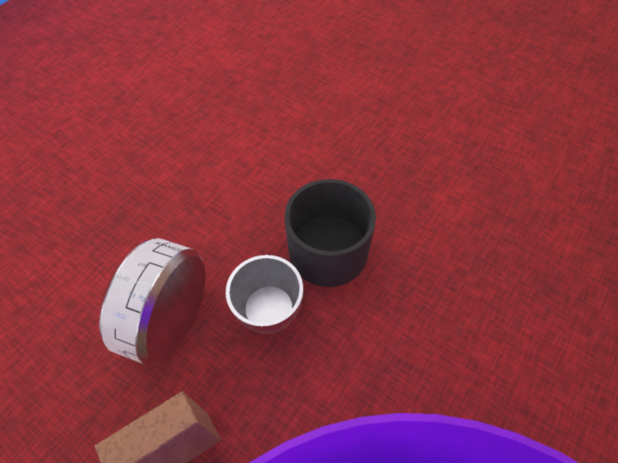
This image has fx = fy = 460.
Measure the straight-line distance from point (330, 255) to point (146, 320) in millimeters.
Roughly 130 millimetres
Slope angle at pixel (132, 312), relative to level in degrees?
Roughly 32°
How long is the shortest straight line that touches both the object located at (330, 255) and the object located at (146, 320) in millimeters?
Roughly 66 millimetres
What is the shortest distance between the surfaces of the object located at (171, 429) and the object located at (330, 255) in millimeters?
Roughly 125 millimetres
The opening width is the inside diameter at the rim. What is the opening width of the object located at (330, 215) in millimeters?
Roughly 62 millimetres
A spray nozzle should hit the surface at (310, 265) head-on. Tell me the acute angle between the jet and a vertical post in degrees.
Roughly 89°
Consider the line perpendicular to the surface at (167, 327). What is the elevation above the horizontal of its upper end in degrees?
Roughly 0°
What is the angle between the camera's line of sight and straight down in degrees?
Roughly 31°
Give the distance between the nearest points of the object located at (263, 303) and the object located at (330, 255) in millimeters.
Roughly 10 millimetres
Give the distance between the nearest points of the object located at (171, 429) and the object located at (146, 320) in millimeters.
Roughly 41 millimetres
